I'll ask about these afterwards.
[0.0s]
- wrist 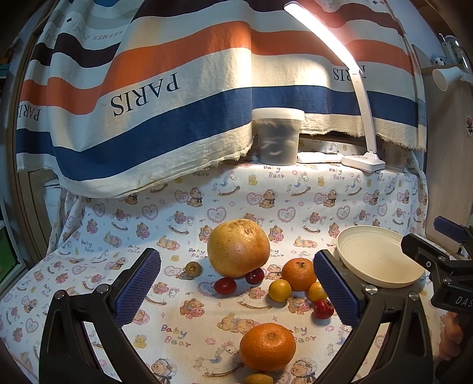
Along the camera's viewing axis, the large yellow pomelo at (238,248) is 0.208 metres out.
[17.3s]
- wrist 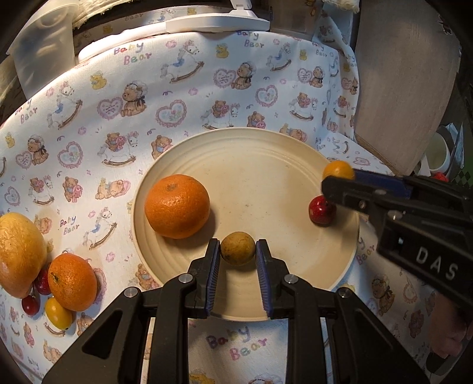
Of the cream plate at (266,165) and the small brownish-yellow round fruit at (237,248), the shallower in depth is the small brownish-yellow round fruit.
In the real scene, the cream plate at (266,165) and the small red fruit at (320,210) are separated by 0.079 metres, point to point.
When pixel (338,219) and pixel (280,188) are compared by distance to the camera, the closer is pixel (338,219).
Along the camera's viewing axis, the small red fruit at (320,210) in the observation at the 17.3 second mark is 0.140 metres out.
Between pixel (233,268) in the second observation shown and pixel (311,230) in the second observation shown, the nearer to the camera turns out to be pixel (233,268) in the second observation shown.
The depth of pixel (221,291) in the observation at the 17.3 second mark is 0.113 metres.
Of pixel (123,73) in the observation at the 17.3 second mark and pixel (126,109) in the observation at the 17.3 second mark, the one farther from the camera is pixel (126,109) in the observation at the 17.3 second mark.
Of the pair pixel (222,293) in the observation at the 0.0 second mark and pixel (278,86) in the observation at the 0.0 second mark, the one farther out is pixel (278,86) in the observation at the 0.0 second mark.
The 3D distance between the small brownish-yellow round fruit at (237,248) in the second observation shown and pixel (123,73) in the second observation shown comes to 0.184 metres.
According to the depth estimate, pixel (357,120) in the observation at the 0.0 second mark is 0.339 metres from the camera.
